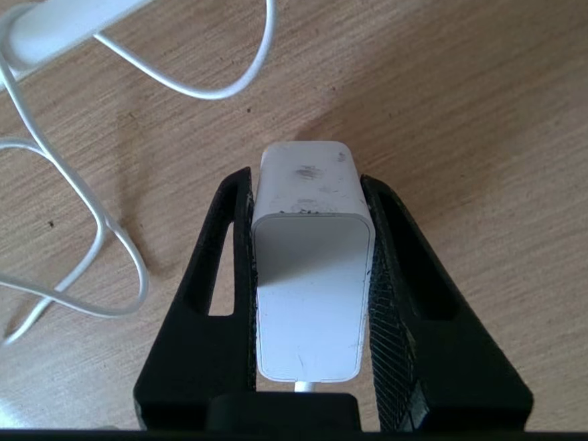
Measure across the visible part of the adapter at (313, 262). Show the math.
Physical size ≈ 7.0 cm
Edge pixels: (313, 141), (313, 381)
Apparent size = 381 − 141 = 240 px
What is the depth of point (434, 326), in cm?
7.9
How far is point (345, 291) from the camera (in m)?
0.109
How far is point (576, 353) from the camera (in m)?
0.147
